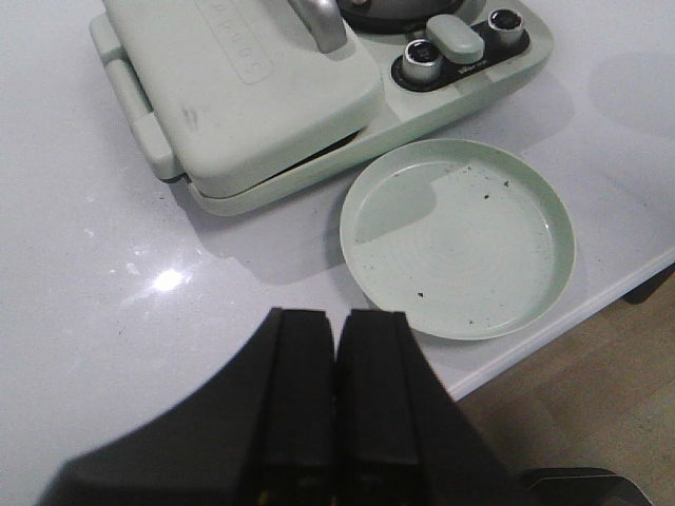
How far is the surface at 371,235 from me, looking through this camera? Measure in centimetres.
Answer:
It's about 43.5 cm away.
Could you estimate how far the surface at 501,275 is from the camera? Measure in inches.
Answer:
I'd estimate 16.3 in.
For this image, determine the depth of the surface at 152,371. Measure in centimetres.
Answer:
I'd estimate 38.8 cm.
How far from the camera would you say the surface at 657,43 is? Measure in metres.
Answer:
Roughly 0.539 m from the viewpoint.
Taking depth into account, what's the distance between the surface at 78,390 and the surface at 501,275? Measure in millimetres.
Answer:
It's about 330 mm.
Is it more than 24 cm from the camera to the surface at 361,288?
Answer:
yes
